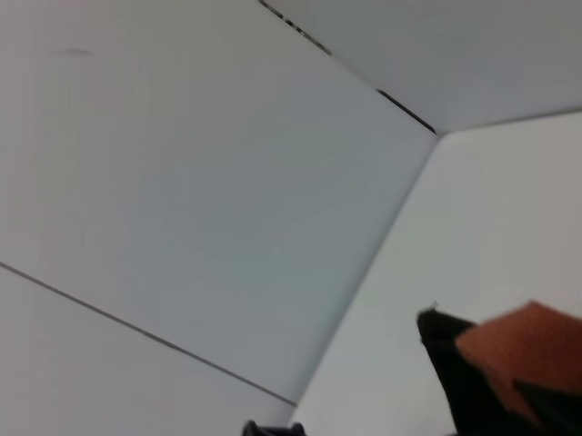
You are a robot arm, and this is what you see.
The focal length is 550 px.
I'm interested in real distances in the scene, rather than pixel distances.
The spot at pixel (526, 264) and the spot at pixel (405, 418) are 18 centimeters apart.
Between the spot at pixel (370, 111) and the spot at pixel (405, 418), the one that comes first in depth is the spot at pixel (405, 418).
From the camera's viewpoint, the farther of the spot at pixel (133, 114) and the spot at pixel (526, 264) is the spot at pixel (133, 114).
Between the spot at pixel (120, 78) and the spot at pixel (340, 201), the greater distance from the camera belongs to the spot at pixel (340, 201).
